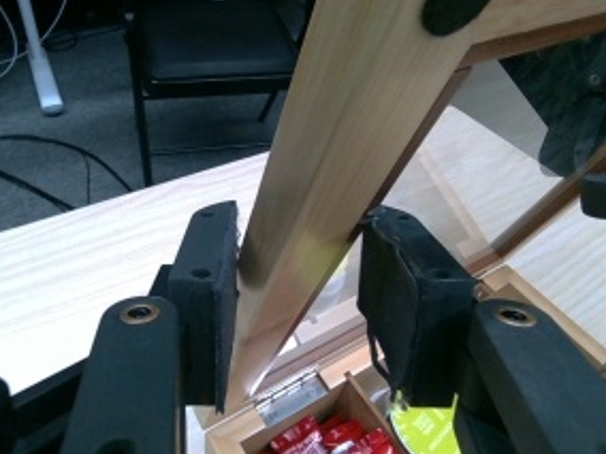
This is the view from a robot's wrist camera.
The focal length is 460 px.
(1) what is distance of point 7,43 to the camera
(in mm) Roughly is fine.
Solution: 1722 millimeters.
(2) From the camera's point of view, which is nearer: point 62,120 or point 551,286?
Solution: Point 551,286 is nearer.
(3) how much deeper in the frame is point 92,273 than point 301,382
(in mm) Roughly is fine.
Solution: By about 111 millimeters.
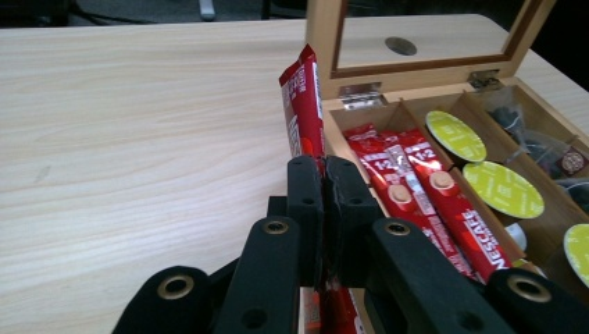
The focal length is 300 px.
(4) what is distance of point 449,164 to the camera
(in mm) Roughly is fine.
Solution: 211 millimeters.
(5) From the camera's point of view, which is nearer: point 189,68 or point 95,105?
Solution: Point 95,105 is nearer.
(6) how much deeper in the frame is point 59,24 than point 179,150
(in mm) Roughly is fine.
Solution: By about 1069 millimeters.
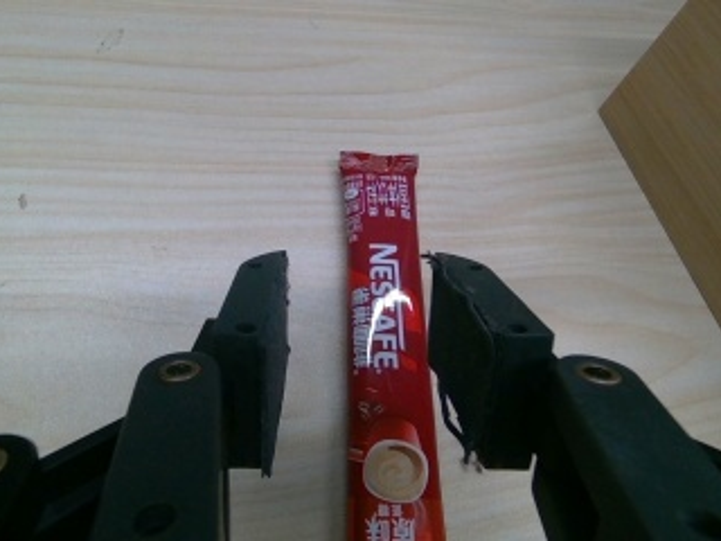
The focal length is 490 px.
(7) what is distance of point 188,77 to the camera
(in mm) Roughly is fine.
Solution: 182 millimeters.
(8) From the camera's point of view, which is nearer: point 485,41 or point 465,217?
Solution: Point 465,217 is nearer.
